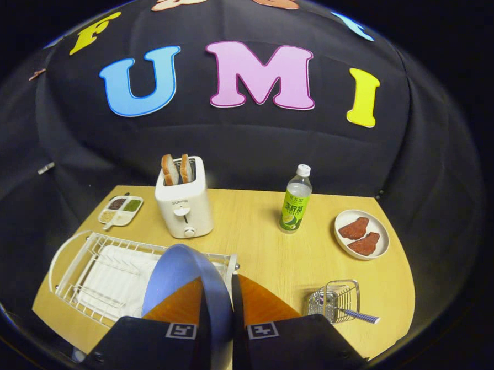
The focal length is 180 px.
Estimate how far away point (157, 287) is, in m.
0.20
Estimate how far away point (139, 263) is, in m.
0.39
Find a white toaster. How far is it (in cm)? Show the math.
Location: (183, 200)
Endpoints: (157, 202), (207, 194)
Apparent size = sqrt((207 - 157)**2 + (202 - 194)**2) = 51 px
Real size ~ 11.4 cm
Depth = focal length * real size / apparent size = 180 * 11.4 / 51 = 40.2 cm
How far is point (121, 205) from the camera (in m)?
0.57
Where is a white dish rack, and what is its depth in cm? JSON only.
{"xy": [102, 285], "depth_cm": 33.1}
